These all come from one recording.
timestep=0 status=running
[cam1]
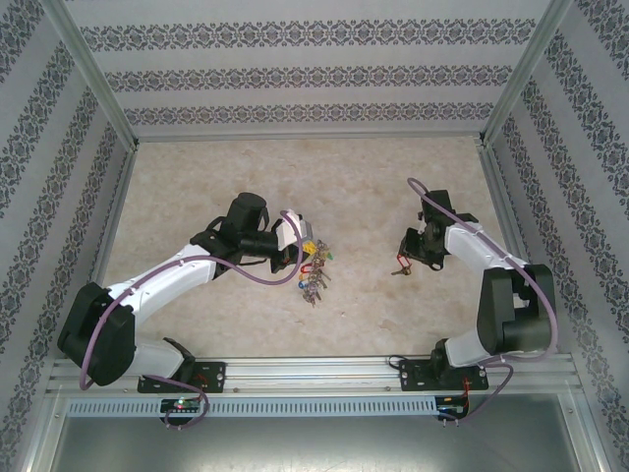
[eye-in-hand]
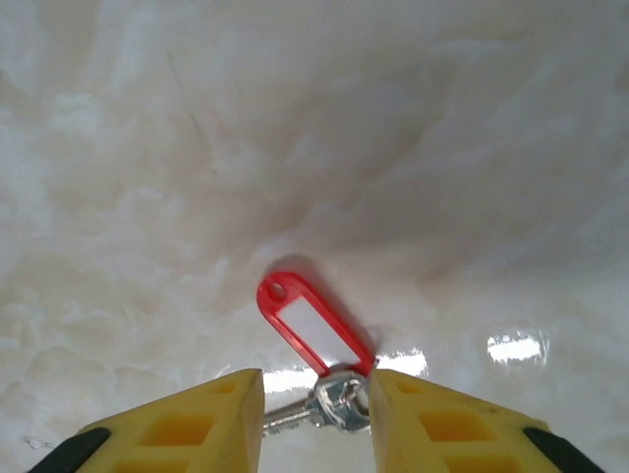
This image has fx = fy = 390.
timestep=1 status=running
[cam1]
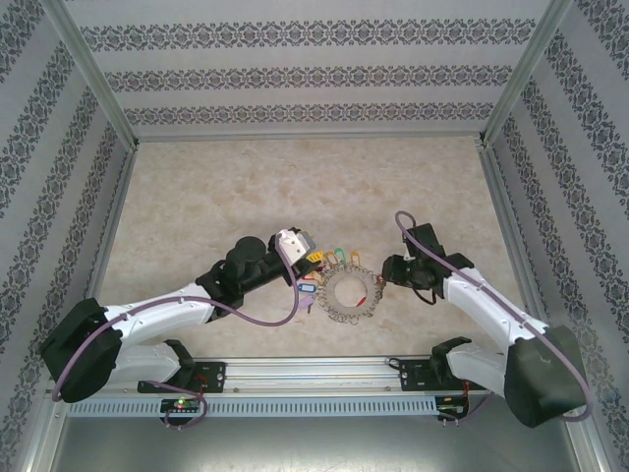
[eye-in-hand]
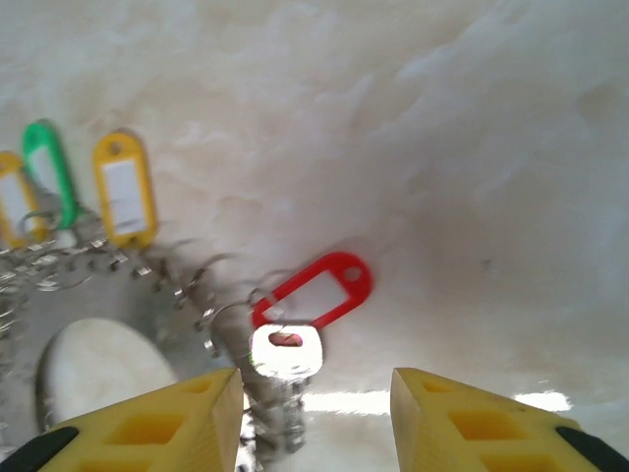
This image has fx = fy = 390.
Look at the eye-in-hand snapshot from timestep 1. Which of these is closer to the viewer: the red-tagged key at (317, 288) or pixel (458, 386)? pixel (458, 386)
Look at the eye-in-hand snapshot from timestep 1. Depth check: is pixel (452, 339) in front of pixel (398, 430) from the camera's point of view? no
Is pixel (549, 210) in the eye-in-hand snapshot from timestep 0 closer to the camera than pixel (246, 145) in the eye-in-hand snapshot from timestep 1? yes
